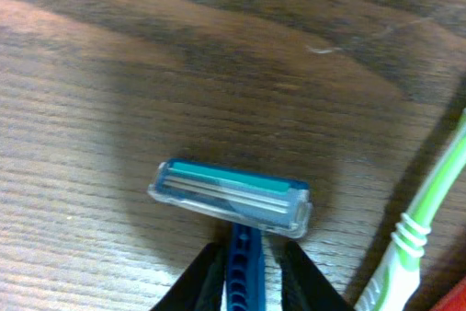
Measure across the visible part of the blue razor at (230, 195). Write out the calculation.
Actual size ≈ 1.4 cm
Opposite edges: (224, 219), (237, 170)
Apparent size = sqrt((237 - 224)^2 + (219 - 170)^2) = 51 px
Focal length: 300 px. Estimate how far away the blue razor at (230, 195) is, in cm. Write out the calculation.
Depth = focal length * actual size / apparent size = 300 * 1.4 / 51 = 8.2 cm
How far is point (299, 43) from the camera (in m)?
0.077
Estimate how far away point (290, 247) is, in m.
0.086
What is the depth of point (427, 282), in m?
0.099
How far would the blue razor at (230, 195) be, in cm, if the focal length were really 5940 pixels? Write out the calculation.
Depth = focal length * actual size / apparent size = 5940 * 1.4 / 51 = 163.1 cm
